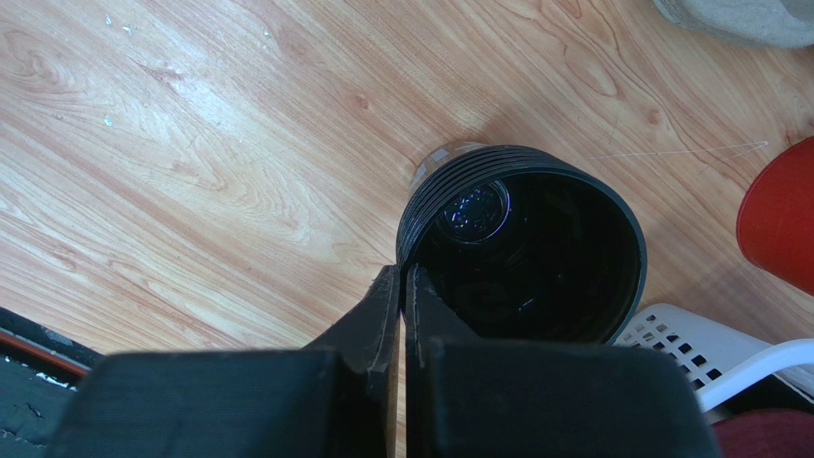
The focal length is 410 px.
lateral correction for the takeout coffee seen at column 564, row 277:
right
